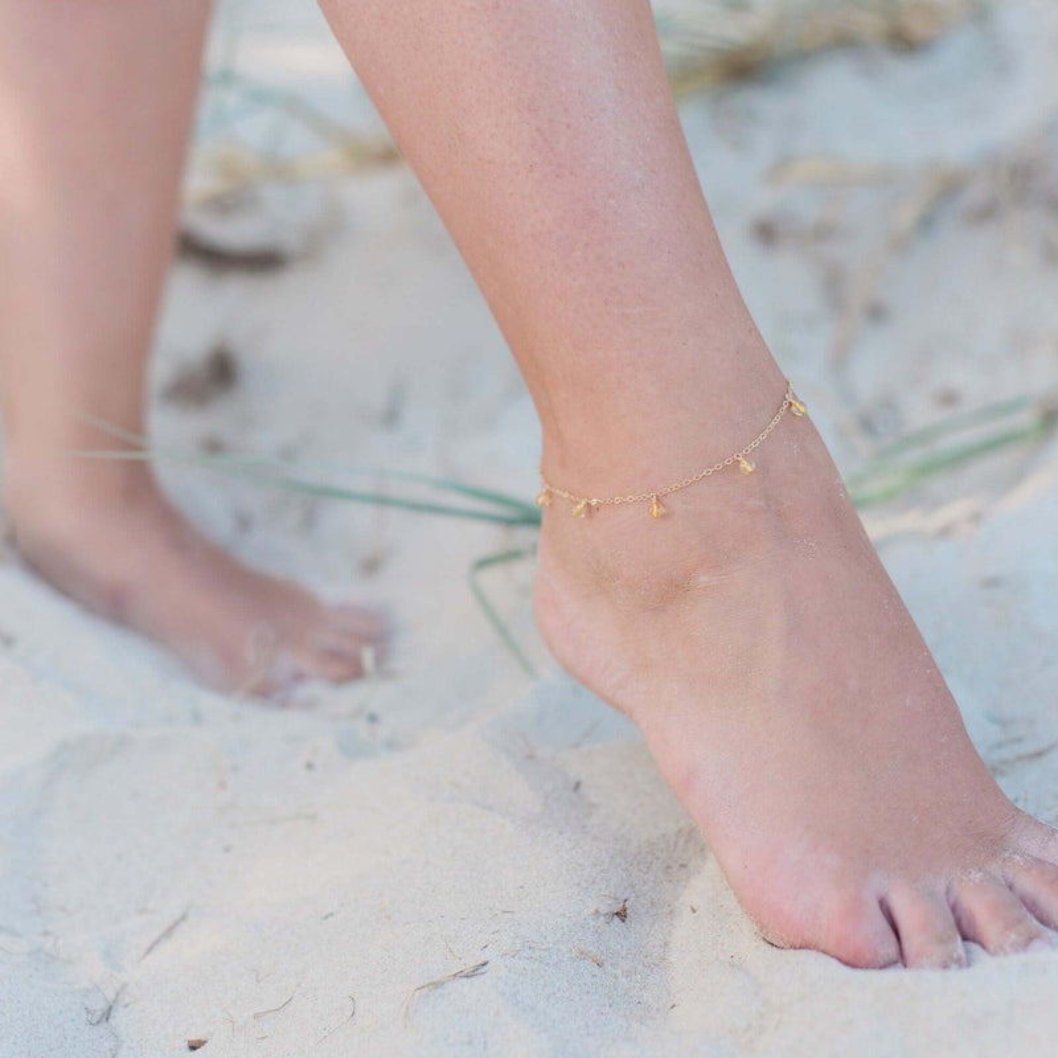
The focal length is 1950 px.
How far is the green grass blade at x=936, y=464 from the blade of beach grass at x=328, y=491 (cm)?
20.9
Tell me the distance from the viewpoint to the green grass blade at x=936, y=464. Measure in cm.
65.8
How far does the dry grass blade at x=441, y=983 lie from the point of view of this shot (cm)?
45.2
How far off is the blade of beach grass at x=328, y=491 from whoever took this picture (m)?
0.595
